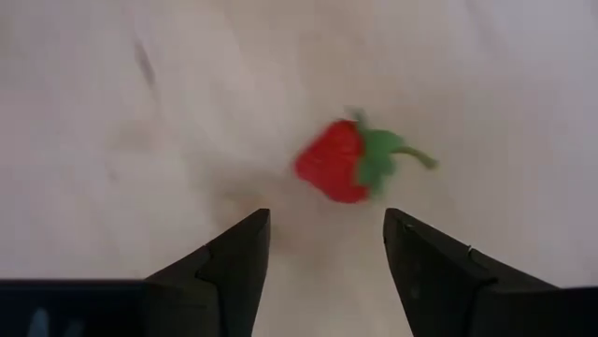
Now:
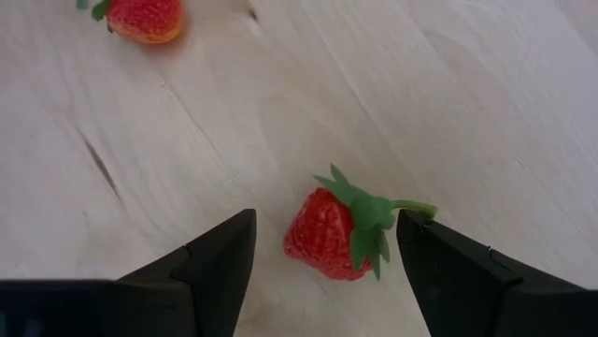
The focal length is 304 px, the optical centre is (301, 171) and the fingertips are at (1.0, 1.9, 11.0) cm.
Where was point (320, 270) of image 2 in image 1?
[324, 191]
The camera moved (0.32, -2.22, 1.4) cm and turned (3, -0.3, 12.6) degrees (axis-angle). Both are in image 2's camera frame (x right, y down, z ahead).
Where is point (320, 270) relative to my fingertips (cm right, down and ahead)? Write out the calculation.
Match in image 1: (324, 191)
Lens distortion: small
With the camera's turn undone = (324, 191) rotated by (-3, 0.3, -12.6) degrees = (331, 201)
Disparity in y = 201 - 270 = -69 px
Pixels from centre = 201 - 171 = 30 px
Depth = (focal length * move down - pixels from centre * move ahead) / disparity = (304 * (-2.22) - 30 * 1.4) / (-69) = (-674.88 - 42) / (-69) = -716.88 / (-69) = 10.4 cm
Right of the camera = (x - centre x) * depth / focal length = (320 - 301) * 10.4 / 304 = 0.7 cm
Down from the camera = (y - centre y) * depth / focal length = (270 - 171) * 10.4 / 304 = 3.4 cm
Offset = (right, down, depth) - fingertips = (0.7, 3.4, 10.4) - (1.0, 1.9, 11.0) = (-0.3, 1.5, -0.6) cm
Is that point where the fingertips would close? maybe
